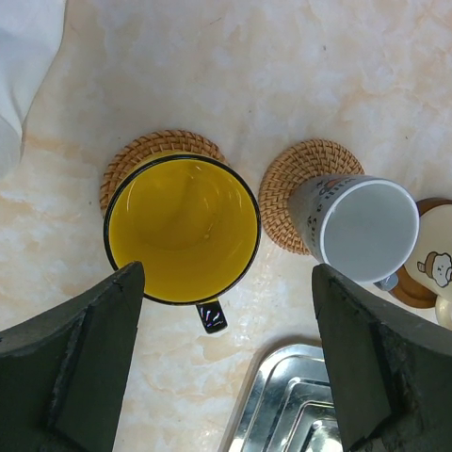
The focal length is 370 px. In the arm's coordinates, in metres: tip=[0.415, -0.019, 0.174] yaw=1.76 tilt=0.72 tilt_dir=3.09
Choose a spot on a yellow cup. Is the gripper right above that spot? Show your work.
Yellow cup: at (182, 217)
Spot straight below the gripper: (192, 219)
Offset right in the picture ≈ -0.008 m
Offset up in the picture ≈ 0.002 m
Picture right, in the arm's axes = (cos(yaw), sin(yaw)) = (cos(1.76), sin(1.76)) = (-0.188, 0.982)
Picture up, in the arm's axes = (-sin(yaw), cos(yaw)) = (-0.982, -0.188)
Move = offset right × picture right + offset up × picture up = -0.008 × (-0.188, 0.982) + 0.002 × (-0.982, -0.188) = (0.000, -0.008) m
Goal = tip + move = (0.415, -0.019) + (0.000, -0.008) = (0.415, -0.027) m
Length of the move = √(0.000² + (-0.008)²) = 0.008 m
Lined up (within 0.02 m)? 0.008 < 0.02, so yes
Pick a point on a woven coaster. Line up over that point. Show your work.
Woven coaster: at (310, 159)
Spot straight below the gripper: (192, 219)
Offset right in the picture ≈ 0.100 m
Offset up in the picture ≈ 0.047 m
Picture right, in the arm's axes = (cos(yaw), sin(yaw)) = (cos(1.76), sin(1.76)) = (-0.188, 0.982)
Picture up, in the arm's axes = (-sin(yaw), cos(yaw)) = (-0.982, -0.188)
Move = offset right × picture right + offset up × picture up = 0.100 × (-0.188, 0.982) + 0.047 × (-0.982, -0.188) = (-0.065, 0.089) m
Goal = tip + move = (0.415, -0.019) + (-0.065, 0.089) = (0.350, 0.070) m
Length of the move = √((-0.065)² + 0.089²) = 0.110 m
Already lined up (within 0.02 m)? 0.110 ≥ 0.02, so no
